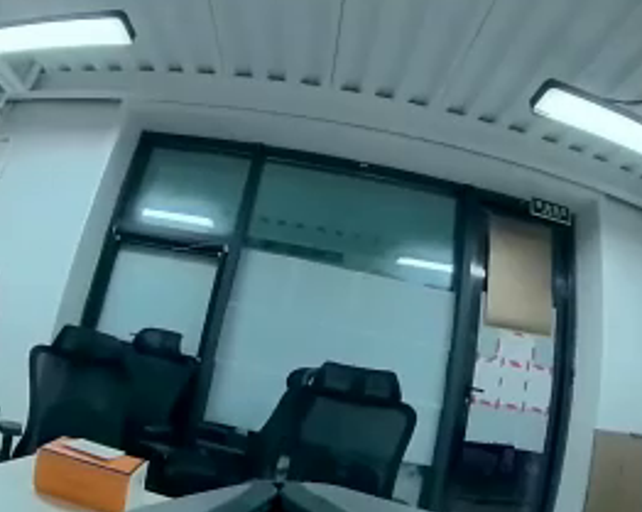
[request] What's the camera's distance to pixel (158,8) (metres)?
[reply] roughly 1.923 m
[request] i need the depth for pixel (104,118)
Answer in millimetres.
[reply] roughly 2412 mm
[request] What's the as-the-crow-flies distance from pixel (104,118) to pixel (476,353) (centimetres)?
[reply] roughly 316.0 cm
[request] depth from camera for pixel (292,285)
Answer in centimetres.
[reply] roughly 248.0 cm
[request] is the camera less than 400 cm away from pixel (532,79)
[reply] yes
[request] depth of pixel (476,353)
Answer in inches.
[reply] roughly 95.6 in
